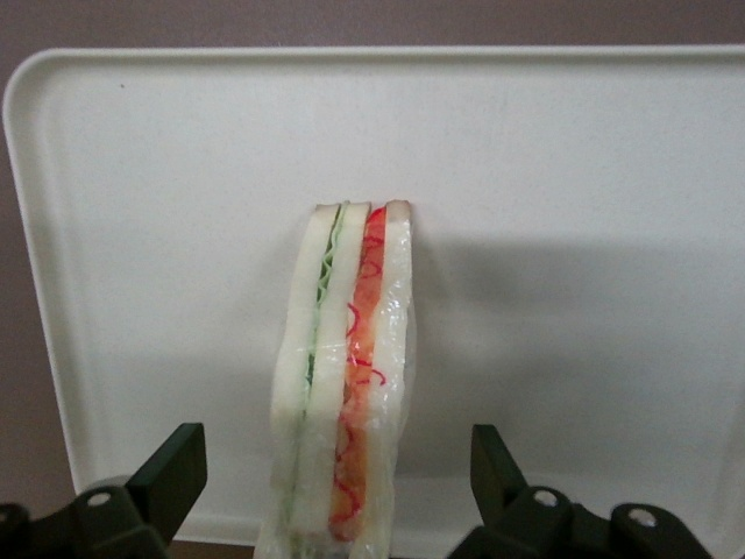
The tray located at x=570, y=177 is to the right of the end effector, true? Return a boolean.
true
How much more must the gripper move forward for its fingers to be level with the tray located at x=570, y=177? No need to be exact.
60 mm
